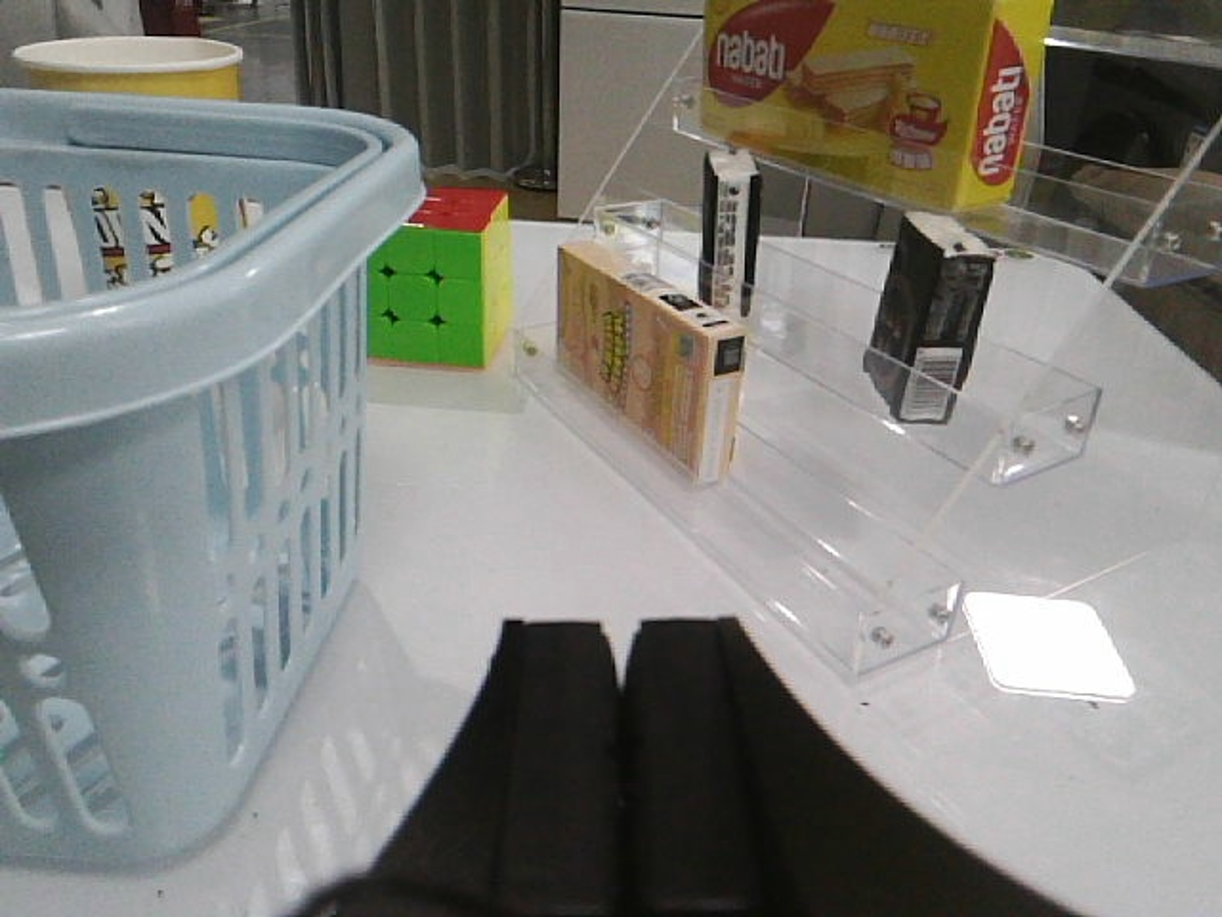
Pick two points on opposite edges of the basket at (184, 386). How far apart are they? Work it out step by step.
Real size ≈ 25.3 cm
Edges: (210, 102), (210, 831)
Size in pixels = 831 − 102 = 729 px
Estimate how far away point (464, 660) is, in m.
0.369
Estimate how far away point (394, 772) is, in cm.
32.0
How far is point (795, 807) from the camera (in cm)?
7.6
